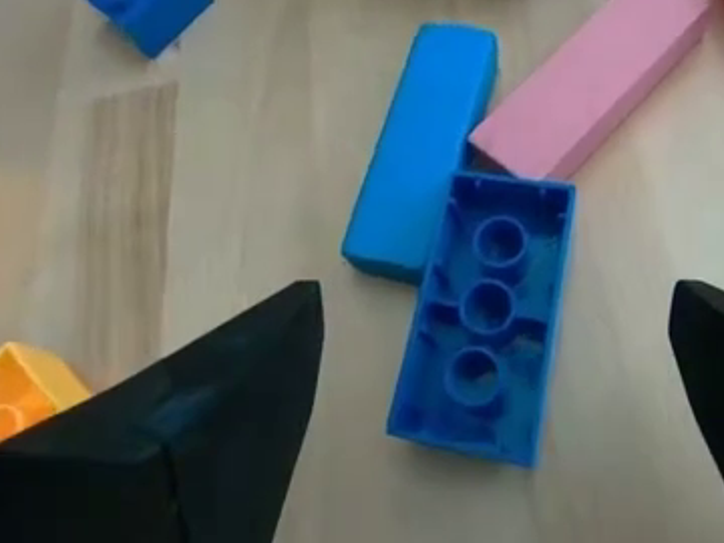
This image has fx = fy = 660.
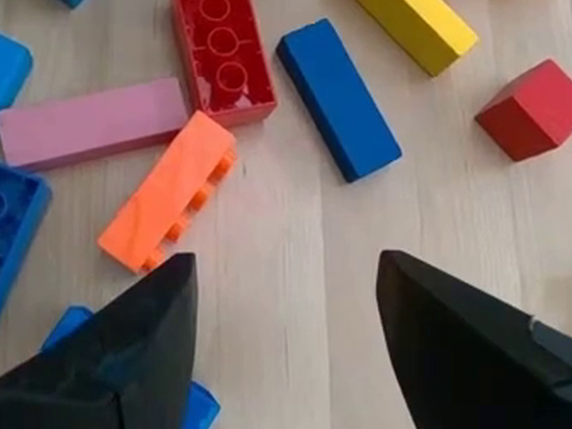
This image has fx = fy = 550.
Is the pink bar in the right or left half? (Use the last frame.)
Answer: Left.
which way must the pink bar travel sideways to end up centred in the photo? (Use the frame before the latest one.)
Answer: Left.
